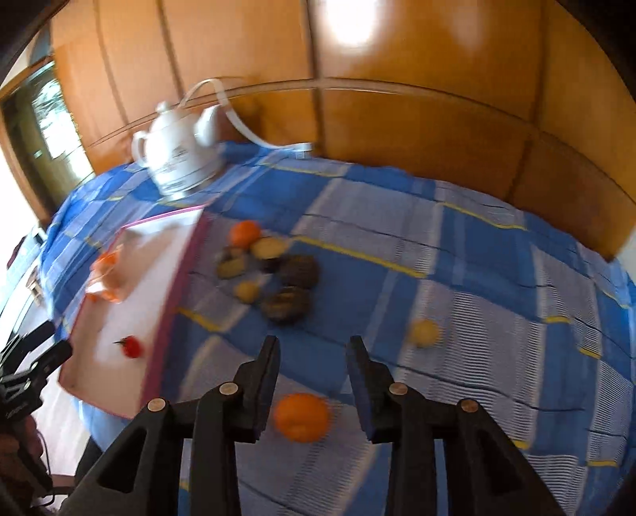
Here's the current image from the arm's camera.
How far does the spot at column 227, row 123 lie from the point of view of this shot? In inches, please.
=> ~18.5 inches
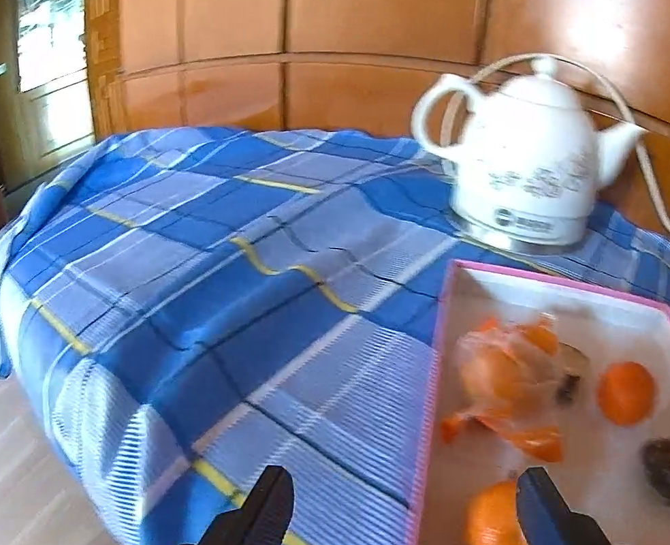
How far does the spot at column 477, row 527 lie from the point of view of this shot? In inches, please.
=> ~5.2 inches
